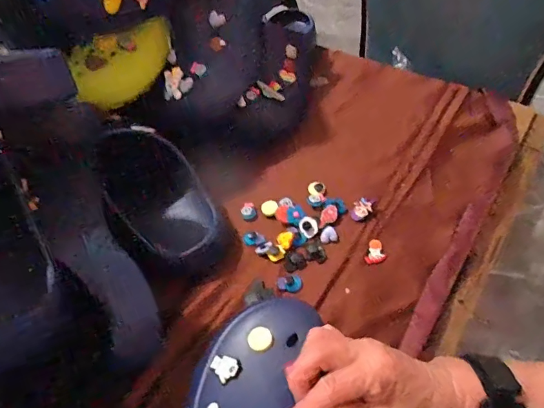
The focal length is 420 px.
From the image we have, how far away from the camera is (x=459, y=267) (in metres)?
0.443

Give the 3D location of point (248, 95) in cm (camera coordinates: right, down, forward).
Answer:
(-3.1, -14.6, 56.5)

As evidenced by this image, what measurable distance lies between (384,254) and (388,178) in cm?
11.4

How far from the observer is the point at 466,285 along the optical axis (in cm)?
43.8

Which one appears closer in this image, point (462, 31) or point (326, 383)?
point (326, 383)

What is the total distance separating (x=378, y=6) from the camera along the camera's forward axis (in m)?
0.683

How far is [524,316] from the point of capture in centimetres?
104.1

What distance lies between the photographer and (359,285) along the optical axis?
44.1 centimetres

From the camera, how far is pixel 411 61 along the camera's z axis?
67.4cm

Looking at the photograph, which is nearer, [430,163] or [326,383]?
[326,383]

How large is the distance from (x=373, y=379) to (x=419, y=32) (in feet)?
1.803

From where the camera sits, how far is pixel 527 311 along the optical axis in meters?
1.034

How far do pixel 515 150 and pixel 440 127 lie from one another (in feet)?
0.326

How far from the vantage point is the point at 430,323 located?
1.341 ft

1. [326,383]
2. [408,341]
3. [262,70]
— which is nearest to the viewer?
[326,383]

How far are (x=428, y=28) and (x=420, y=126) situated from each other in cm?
17.2

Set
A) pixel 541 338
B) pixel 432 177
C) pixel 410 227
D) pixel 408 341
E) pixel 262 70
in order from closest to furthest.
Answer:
pixel 408 341 → pixel 410 227 → pixel 432 177 → pixel 262 70 → pixel 541 338

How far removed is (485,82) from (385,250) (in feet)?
1.090

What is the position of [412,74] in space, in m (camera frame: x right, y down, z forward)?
(0.222, -0.204, 0.653)

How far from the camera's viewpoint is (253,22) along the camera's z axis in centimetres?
57.0

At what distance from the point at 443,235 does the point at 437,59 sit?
331 mm

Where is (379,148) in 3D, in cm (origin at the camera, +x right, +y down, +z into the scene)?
(15.0, -7.8, 58.1)

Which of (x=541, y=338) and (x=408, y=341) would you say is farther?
(x=541, y=338)
